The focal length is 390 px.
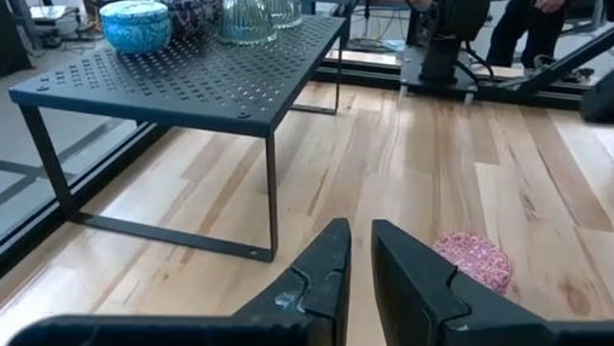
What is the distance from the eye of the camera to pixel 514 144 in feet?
1.702

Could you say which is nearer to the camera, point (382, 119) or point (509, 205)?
point (509, 205)

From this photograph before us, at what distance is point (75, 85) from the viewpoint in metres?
0.323

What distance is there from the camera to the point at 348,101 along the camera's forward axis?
2.061ft

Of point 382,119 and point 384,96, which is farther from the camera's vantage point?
point 384,96

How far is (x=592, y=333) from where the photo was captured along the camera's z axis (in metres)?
0.033

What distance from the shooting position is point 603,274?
0.333 meters

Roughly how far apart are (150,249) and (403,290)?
329mm

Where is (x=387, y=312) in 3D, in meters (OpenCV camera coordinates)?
(0.018, 0.031, 0.086)

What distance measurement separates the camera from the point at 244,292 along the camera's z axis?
0.320 meters

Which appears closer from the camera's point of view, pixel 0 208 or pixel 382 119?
pixel 382 119

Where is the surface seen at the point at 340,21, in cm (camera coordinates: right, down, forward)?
(4.4, -19.8, 51.0)

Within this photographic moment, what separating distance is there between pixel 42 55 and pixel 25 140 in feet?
5.365

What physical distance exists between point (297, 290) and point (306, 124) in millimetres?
505

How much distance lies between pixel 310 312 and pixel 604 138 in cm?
64.5

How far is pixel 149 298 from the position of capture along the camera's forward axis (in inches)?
12.37

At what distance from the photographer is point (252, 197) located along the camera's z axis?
421 mm

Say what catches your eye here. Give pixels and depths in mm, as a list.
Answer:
- pink holder (469, 258): 297 mm
